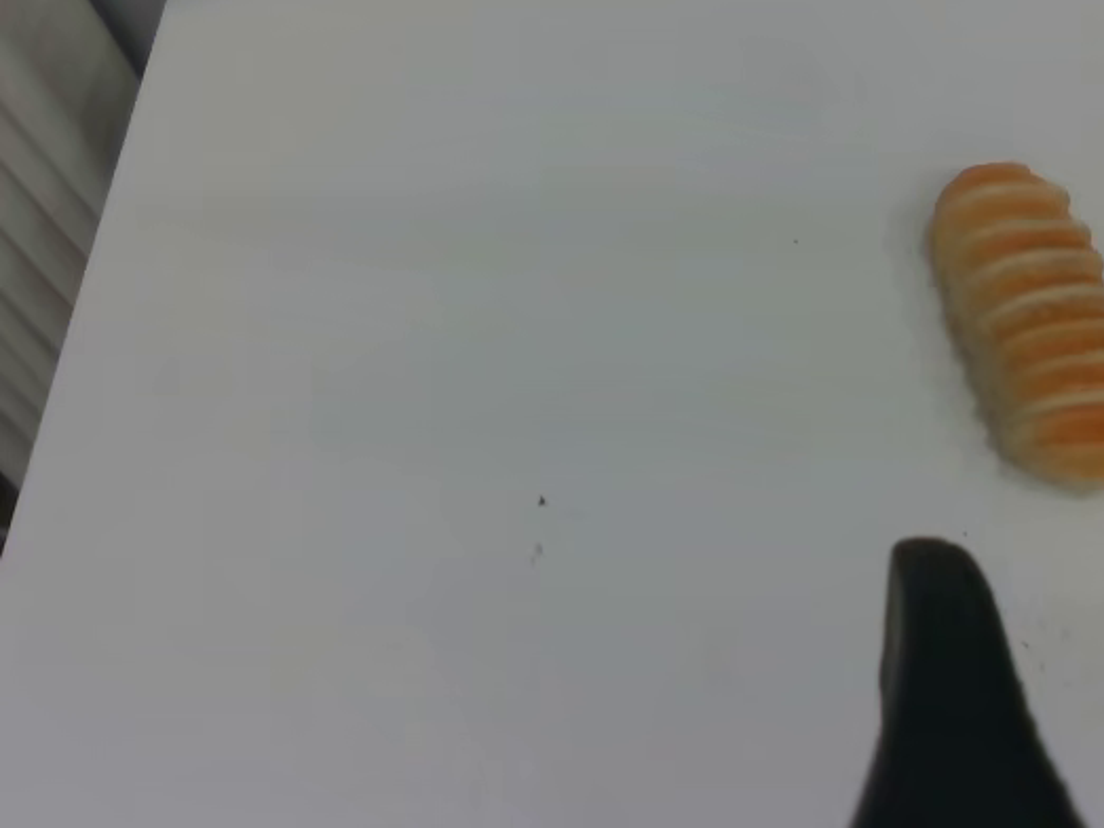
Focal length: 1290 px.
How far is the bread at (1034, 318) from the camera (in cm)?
54.0
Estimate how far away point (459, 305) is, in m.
0.562
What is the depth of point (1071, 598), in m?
0.492
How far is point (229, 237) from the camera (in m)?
0.581
